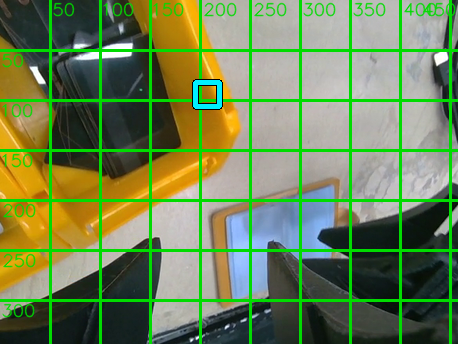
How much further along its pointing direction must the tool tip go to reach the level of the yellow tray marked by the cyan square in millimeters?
96 mm

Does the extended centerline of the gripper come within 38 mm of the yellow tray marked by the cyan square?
Yep

